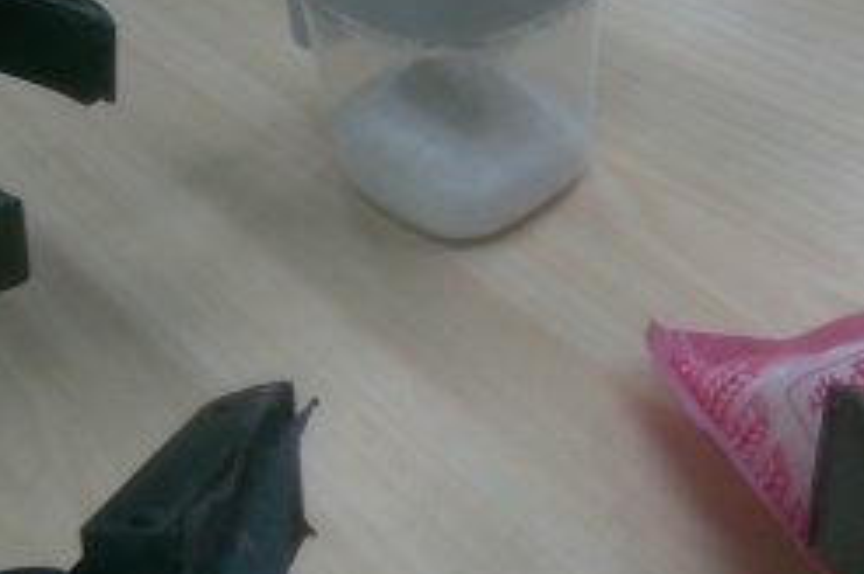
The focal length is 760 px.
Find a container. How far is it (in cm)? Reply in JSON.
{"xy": [445, 36], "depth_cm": 18.0}
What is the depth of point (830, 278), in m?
0.224
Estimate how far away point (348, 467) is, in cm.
18.9
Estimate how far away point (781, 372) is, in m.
0.166
